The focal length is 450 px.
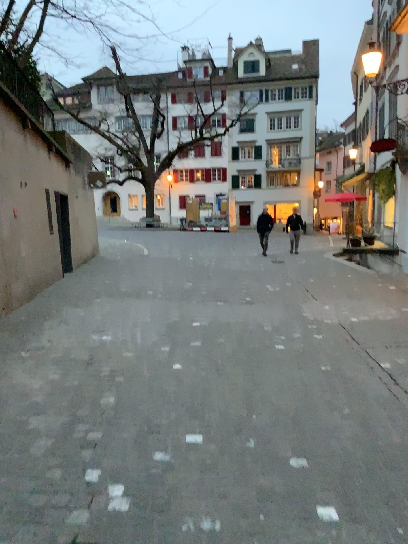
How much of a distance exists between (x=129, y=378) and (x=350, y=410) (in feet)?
5.79

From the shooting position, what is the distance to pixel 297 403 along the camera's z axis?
10.9 ft

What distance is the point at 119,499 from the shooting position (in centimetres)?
215

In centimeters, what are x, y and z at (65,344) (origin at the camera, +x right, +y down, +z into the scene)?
(-144, 82, 474)

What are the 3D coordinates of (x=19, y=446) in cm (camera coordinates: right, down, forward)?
(-108, 106, 265)

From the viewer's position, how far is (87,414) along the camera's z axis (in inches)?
121

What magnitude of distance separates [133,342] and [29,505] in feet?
9.08

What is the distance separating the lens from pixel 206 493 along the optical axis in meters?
2.22

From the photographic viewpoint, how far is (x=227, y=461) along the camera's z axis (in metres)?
2.52

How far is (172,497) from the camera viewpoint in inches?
85.6

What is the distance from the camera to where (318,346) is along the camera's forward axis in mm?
4805

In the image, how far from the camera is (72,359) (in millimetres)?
4254

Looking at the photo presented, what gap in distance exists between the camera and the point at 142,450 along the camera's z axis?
8.56 ft

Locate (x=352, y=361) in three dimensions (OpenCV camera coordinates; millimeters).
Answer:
(1444, 919, 4352)

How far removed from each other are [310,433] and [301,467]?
422mm

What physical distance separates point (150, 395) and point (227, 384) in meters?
0.65
